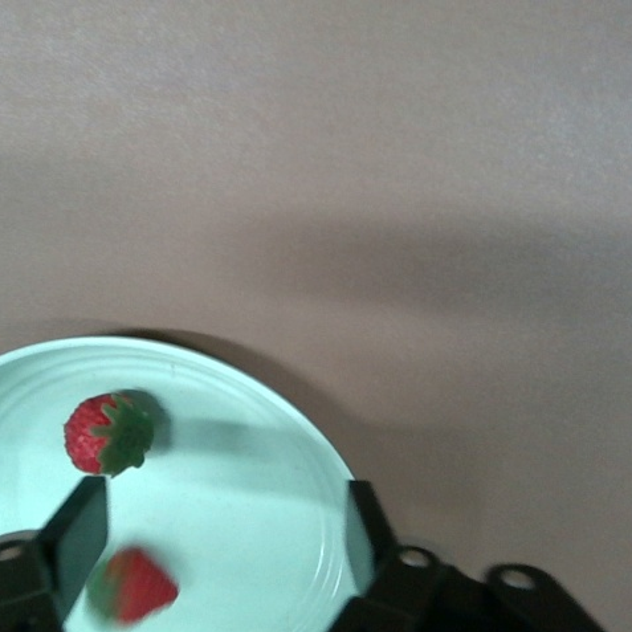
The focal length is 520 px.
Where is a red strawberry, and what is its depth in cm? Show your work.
Location: (143, 588)
Opposite edges: (119, 552), (150, 612)
Apparent span = √((150 − 119)² + (612 − 552)²) = 68 px
Real span ≈ 3.0 cm
Distance = focal length × real span / apparent span = 520 × 3.0 / 68 = 22.9 cm
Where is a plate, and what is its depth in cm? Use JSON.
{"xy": [235, 500], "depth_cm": 21.7}
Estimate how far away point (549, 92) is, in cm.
16.8
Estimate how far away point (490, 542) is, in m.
0.221
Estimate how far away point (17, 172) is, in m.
0.189
